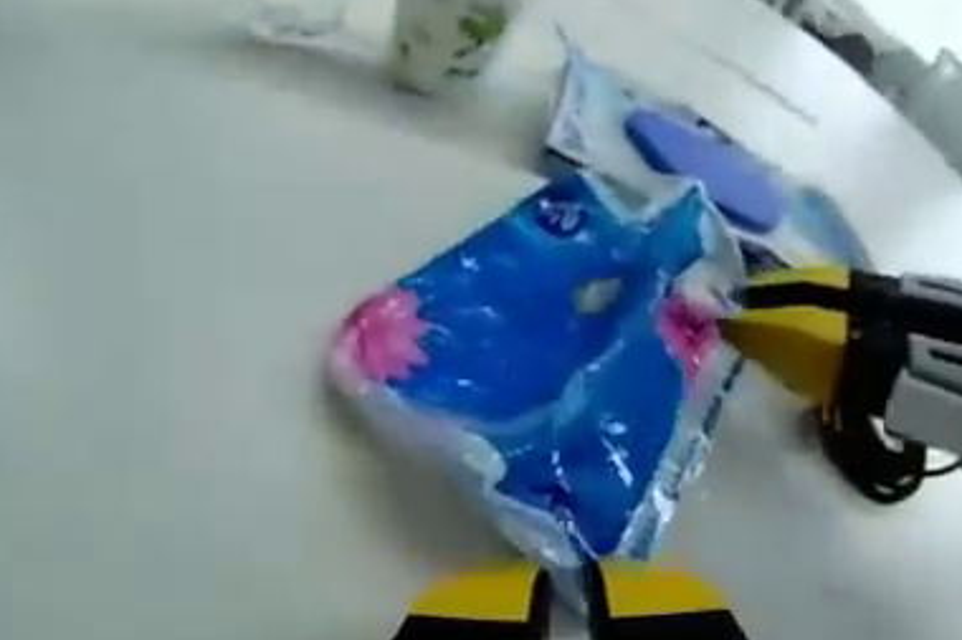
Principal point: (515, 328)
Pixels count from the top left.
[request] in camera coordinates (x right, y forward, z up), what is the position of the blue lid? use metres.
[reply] (0.074, 0.273, 0.096)
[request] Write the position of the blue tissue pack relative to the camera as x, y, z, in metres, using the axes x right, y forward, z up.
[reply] (-0.005, 0.161, -0.007)
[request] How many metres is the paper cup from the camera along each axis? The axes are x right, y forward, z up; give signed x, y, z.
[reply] (-0.036, 0.181, 0.130)
